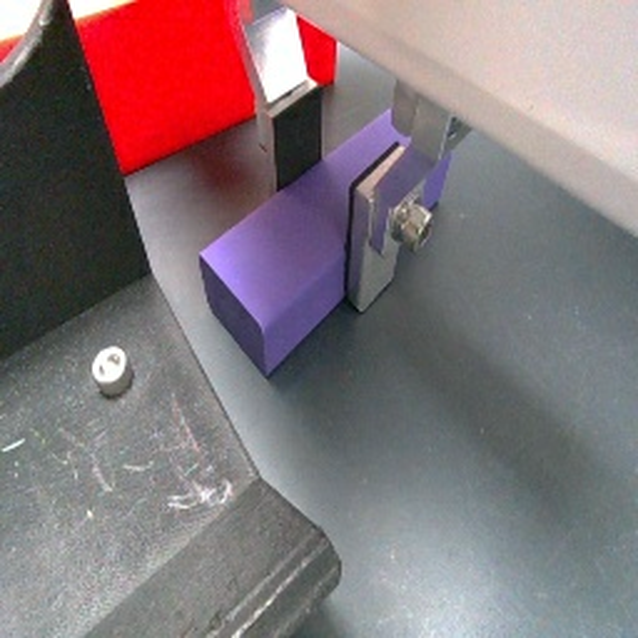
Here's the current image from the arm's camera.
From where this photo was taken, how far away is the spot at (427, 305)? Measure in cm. approximately 14.1cm
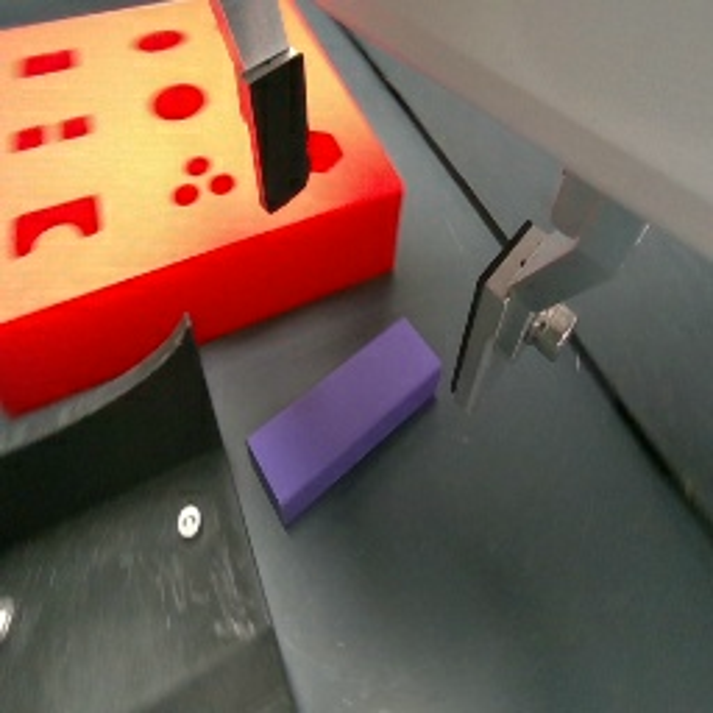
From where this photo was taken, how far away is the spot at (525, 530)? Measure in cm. approximately 21.1cm
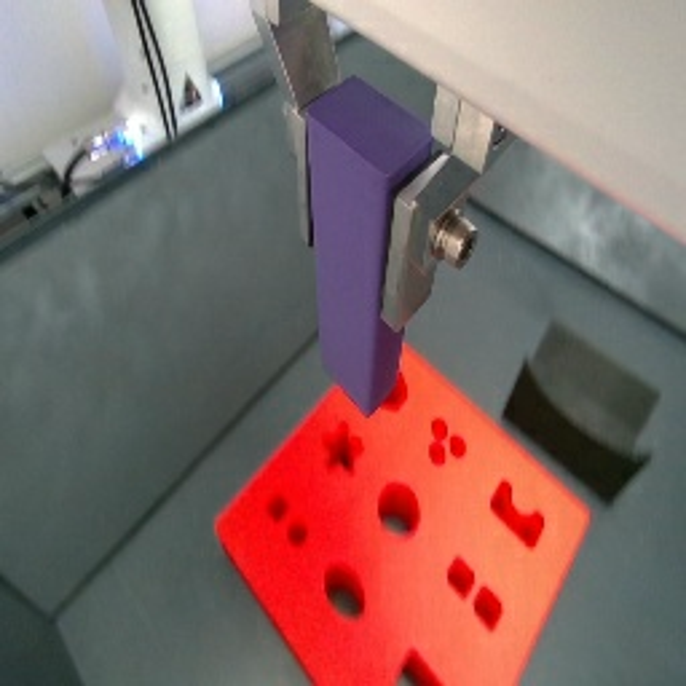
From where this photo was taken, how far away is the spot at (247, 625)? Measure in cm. approximately 36.2cm
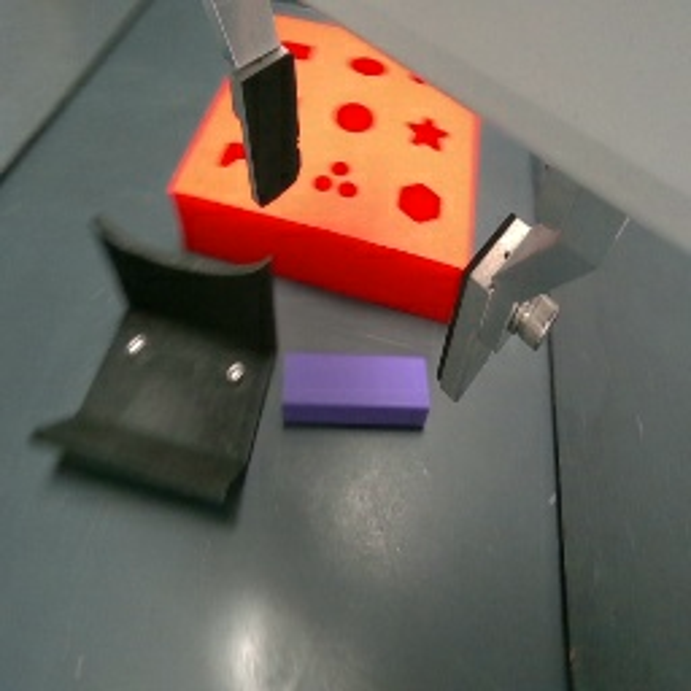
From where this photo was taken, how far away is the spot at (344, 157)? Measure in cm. approximately 34.8cm
